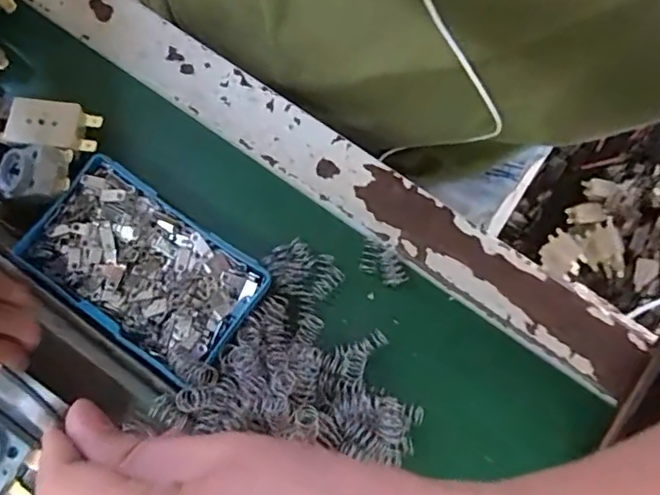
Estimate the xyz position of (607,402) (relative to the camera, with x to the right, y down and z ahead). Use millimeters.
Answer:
(138, 78, 311)

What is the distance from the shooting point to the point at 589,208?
2.829 ft

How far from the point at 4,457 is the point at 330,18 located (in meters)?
0.26

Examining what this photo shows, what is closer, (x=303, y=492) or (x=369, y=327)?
(x=303, y=492)

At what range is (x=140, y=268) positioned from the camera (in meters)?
0.28

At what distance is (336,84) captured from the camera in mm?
335

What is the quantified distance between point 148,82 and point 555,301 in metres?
0.26

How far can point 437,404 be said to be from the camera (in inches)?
11.86

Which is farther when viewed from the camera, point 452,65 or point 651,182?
point 651,182

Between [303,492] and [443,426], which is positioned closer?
[303,492]

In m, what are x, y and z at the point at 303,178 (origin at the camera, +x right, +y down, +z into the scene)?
(-0.016, -0.039, 0.314)

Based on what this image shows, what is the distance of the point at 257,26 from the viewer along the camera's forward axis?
314 millimetres

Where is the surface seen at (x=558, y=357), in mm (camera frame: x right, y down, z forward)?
(117, 57, 315)

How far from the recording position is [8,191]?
27.0 cm

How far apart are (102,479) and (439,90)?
0.26m

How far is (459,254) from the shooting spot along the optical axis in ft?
1.04

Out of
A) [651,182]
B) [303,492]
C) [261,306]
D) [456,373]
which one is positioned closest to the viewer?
[303,492]

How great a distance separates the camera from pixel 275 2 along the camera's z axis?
0.977 feet

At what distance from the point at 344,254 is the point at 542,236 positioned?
0.63 metres

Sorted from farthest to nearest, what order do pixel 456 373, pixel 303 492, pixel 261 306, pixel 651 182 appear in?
pixel 651 182
pixel 456 373
pixel 261 306
pixel 303 492

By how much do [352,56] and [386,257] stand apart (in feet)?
0.37

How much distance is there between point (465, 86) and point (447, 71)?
15 millimetres

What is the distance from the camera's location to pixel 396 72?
1.034 feet
